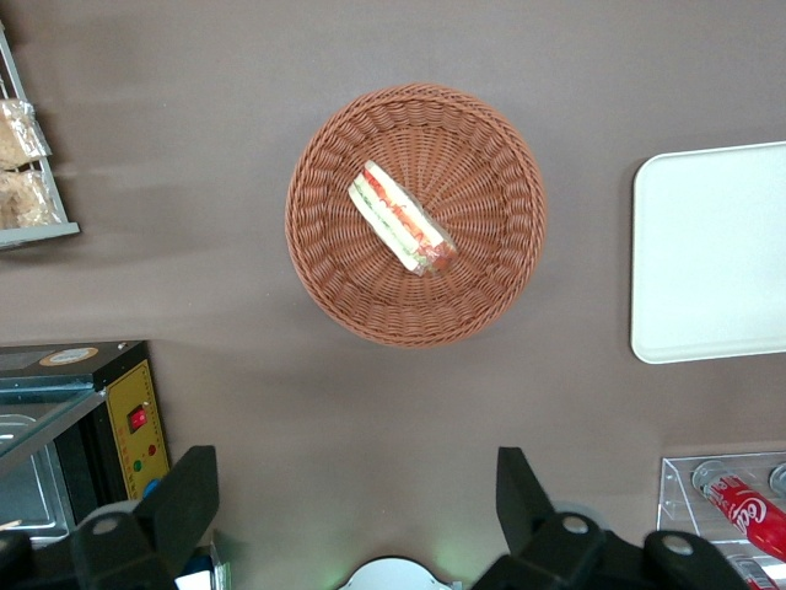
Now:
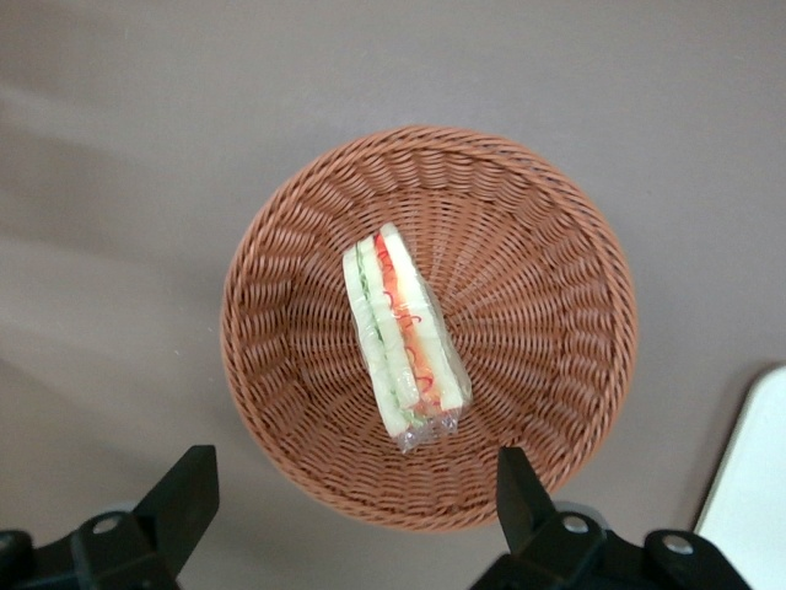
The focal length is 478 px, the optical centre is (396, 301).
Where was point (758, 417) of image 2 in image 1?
[645, 198]
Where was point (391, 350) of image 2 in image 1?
[394, 228]
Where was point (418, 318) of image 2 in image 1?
[404, 206]
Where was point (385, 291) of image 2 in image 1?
[380, 199]
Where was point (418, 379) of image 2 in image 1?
[415, 236]
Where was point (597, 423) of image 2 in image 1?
[535, 234]
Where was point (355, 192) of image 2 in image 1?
[341, 149]
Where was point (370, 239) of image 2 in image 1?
[360, 174]
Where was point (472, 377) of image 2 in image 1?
[454, 238]
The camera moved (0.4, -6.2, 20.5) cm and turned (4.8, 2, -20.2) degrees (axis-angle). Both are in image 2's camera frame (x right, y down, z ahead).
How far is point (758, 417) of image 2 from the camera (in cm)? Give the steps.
In image 1: (645, 198)
Lens distortion: small
Corrected for the turn = (645, 198) rotated by (-4.8, -2, 20.2) degrees = (636, 327)
Parallax in x = 636 - 758 = -122 px
Pixels from centre = 636 - 396 = 240 px
Depth = (focal length × move right - pixels from centre × move ahead) / parallax = (478 × 0.4 - 240 × 20.5) / (-122) = (191.2 - 4920) / (-122) = -4728.8 / (-122) = 38.8 cm
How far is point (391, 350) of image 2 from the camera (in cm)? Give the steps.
In image 1: (394, 228)
Lens distortion: small
Corrected for the turn = (394, 228) rotated by (-4.8, -2, 20.2) degrees = (396, 269)
Parallax in y = 269 - 350 = -81 px
Pixels from centre = 269 - 301 = -32 px
Depth = (focal length × move down - pixels from centre × move ahead) / parallax = (478 × (-6.2) - (-32) × 20.5) / (-81) = (-2963.6 - (-656)) / (-81) = -2307.6 / (-81) = 28.5 cm
